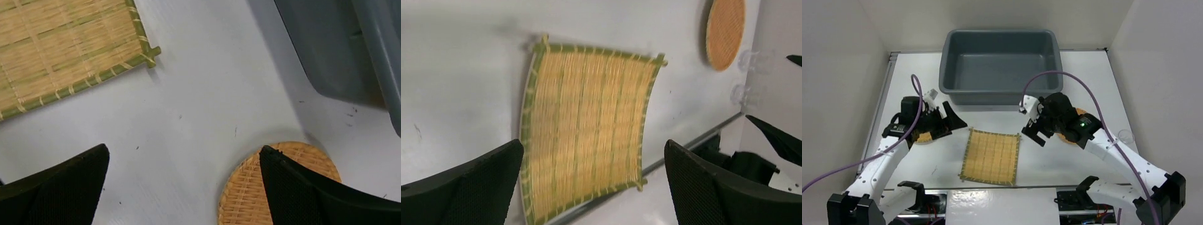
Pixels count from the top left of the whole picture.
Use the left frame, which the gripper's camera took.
Question: Quick one: depth of the orange disc located at (x=253, y=214)?
Answer: 13 in

Question: Before grasping the orange disc located at (x=253, y=214), does the gripper need to go left? Reply YES or NO.
Answer: NO

